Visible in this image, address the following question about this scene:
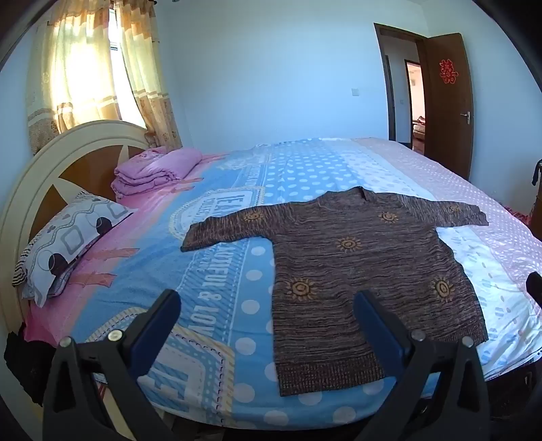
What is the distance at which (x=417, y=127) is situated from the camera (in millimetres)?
3666

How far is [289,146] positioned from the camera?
1.376m

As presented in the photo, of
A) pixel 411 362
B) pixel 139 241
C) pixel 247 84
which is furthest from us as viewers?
pixel 247 84

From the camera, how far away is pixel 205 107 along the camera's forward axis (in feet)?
6.963

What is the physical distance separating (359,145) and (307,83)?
135.4 cm

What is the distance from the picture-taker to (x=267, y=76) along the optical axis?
189.3 cm

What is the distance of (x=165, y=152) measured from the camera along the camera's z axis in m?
1.379

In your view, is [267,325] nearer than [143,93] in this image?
Yes

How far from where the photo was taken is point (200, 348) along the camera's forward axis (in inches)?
10.67

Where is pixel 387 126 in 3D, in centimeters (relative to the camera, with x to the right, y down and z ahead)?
(154.1, -131.4, 202.2)

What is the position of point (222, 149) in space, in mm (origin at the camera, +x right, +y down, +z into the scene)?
(-528, -1020, 2401)

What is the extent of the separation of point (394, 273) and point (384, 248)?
71 mm

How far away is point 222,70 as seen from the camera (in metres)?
1.862

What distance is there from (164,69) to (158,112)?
0.766 metres

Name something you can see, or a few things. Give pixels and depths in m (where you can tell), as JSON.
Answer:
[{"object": "pillow", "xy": [68, 244]}, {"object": "bed", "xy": [226, 271], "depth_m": 0.411}, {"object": "folded pink blanket", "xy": [152, 173], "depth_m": 1.014}, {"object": "brown knitted sweater", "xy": [356, 268], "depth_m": 0.356}, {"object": "headboard", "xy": [68, 159]}, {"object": "open brown door", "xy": [447, 102]}]

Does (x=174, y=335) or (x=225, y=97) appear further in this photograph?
(x=225, y=97)

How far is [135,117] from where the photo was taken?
1.159 m

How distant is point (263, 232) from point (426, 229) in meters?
0.410
